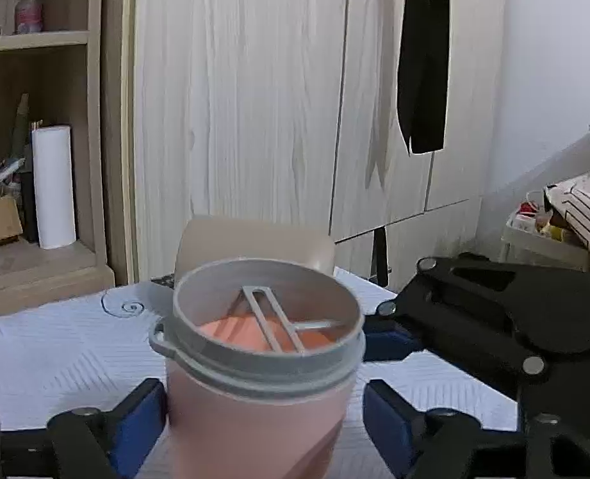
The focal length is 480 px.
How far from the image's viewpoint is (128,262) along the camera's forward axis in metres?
0.628

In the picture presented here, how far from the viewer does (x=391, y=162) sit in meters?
0.975

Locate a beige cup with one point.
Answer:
(254,247)

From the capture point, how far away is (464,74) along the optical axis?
44.20 inches

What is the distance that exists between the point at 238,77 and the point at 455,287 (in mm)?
552

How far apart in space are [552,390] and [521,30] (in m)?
1.401

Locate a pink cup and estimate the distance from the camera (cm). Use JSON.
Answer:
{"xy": [254, 446], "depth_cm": 11.6}

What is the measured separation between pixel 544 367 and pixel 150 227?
566mm

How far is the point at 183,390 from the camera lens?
0.393 feet

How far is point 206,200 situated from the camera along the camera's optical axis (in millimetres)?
677

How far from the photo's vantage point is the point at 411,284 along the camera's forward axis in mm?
185

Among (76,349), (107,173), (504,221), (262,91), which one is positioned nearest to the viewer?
(76,349)

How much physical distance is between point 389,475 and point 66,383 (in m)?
0.196

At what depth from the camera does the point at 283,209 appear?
79.0 cm

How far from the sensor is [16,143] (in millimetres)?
721

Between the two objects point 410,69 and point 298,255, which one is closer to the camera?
point 298,255

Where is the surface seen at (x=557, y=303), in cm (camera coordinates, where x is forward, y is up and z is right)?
(14.9, -2.1, 9.3)

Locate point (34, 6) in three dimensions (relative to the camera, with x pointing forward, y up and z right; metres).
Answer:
(0.660, 0.411, -0.433)

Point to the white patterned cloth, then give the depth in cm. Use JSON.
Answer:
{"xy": [30, 356], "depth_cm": 27.4}

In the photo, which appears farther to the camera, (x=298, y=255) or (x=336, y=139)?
(x=336, y=139)
